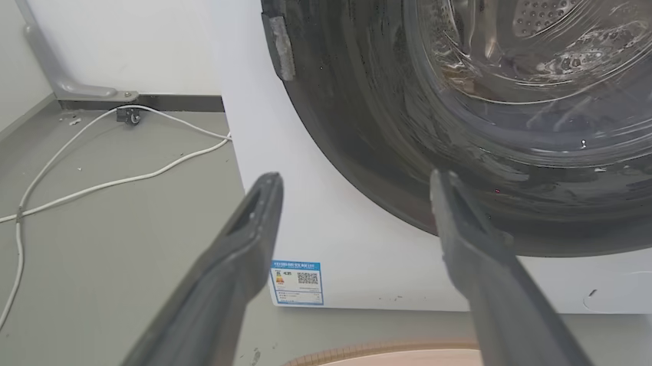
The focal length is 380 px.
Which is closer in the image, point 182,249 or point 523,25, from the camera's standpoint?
point 523,25

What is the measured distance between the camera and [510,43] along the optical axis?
315 millimetres

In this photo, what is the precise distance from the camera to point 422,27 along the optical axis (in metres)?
0.285

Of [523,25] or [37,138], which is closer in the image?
[523,25]

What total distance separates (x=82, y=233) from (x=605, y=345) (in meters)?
0.943

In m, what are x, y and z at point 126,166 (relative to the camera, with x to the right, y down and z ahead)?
(-0.471, -0.041, 0.941)

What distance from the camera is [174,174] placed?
907mm

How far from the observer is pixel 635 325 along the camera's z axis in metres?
0.544

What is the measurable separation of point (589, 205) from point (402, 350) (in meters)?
0.247

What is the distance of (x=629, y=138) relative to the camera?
0.319 meters

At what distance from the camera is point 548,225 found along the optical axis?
1.165ft

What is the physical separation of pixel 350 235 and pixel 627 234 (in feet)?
0.947

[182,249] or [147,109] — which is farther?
[147,109]

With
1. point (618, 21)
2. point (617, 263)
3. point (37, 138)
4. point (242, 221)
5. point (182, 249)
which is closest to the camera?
point (242, 221)

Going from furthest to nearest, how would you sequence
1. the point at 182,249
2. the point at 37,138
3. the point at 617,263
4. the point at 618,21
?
the point at 37,138
the point at 182,249
the point at 617,263
the point at 618,21

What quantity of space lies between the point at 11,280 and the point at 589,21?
37.24 inches

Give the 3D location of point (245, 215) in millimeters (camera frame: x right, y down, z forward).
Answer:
(-19, 8, 93)

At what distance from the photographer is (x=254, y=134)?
36.3 cm

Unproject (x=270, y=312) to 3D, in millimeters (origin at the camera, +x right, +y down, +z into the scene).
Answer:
(-86, 204, 616)

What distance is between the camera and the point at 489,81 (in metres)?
0.331

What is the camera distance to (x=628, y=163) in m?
0.320

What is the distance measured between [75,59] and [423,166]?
1052 mm

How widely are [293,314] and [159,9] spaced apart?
0.759 m
